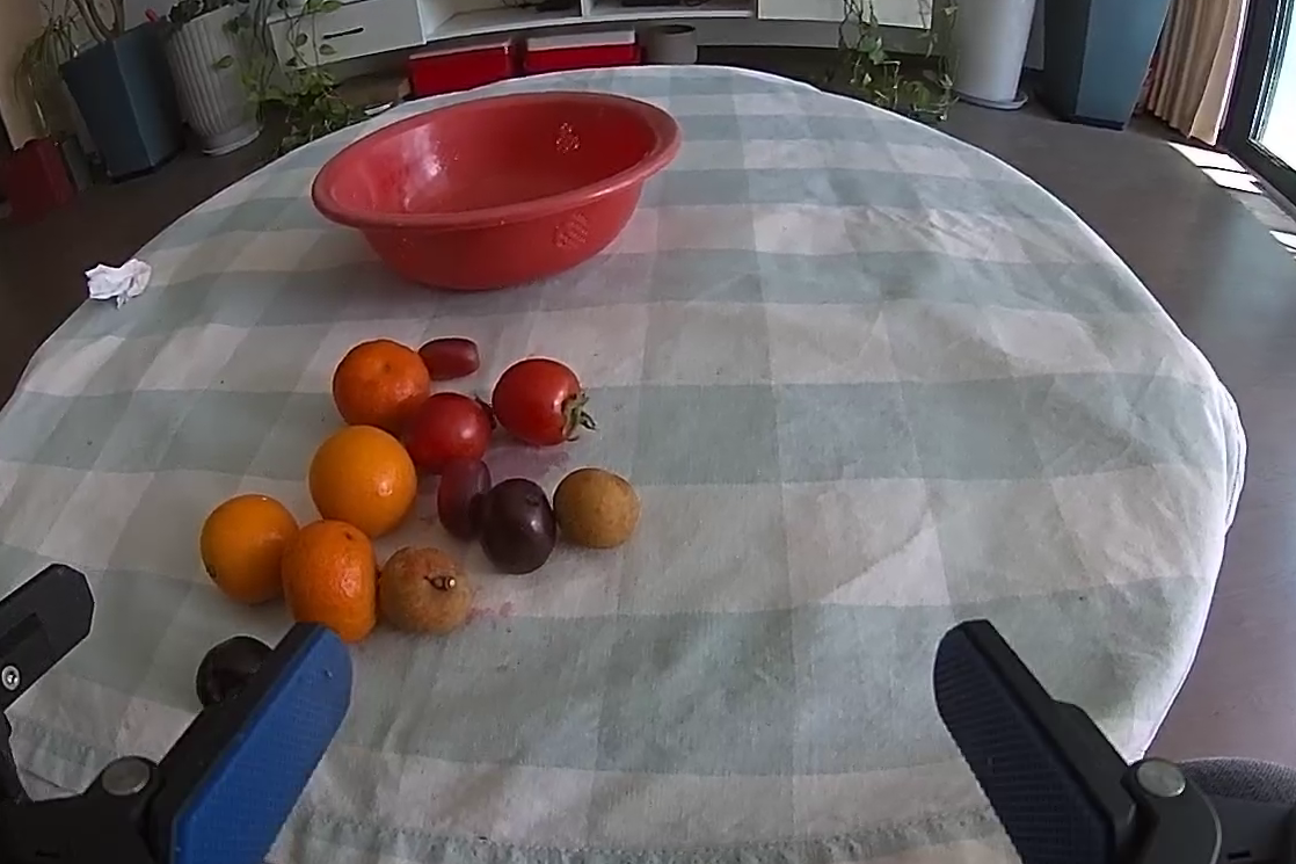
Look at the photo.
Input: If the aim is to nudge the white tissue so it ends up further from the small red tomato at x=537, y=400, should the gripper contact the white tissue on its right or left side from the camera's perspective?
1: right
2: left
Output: 1
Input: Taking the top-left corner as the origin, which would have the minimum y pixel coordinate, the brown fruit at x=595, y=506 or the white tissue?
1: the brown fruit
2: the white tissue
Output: 2
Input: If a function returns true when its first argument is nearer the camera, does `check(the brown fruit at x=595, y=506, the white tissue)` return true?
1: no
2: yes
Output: 2
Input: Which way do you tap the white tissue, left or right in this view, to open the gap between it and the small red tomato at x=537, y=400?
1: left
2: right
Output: 1
